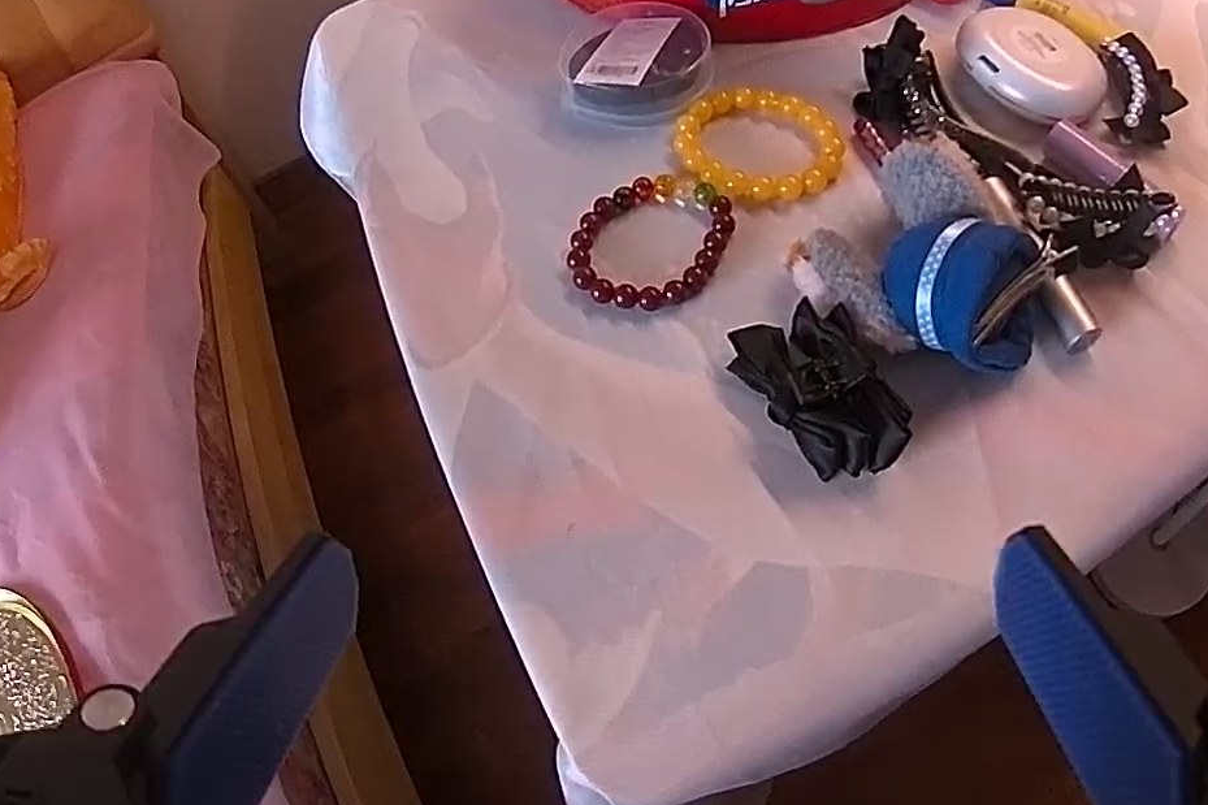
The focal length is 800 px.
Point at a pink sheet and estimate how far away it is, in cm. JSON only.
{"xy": [69, 497], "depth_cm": 52.4}
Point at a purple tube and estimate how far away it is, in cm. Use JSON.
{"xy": [1081, 156], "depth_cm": 32.9}
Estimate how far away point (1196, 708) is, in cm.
6.5
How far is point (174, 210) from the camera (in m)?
0.808
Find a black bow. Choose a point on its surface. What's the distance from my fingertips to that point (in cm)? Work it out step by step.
Where the fingertips would meet: at (671, 527), depth ≈ 13.1 cm
Black bow: at (821, 385), depth ≈ 27.0 cm
Forward = object depth - fingertip depth = 27.0 - 13.1 = 13.9 cm
Right of the fingertips ≈ 5.1 cm
Down from the fingertips ≈ -1.2 cm
Straight-line distance = √(forward² + right² + down²) = √(13.9² + 5.1² + (-1.2)²) = 14.9 cm
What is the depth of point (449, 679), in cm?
90.9
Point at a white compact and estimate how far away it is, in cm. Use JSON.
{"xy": [1022, 56], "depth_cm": 35.4}
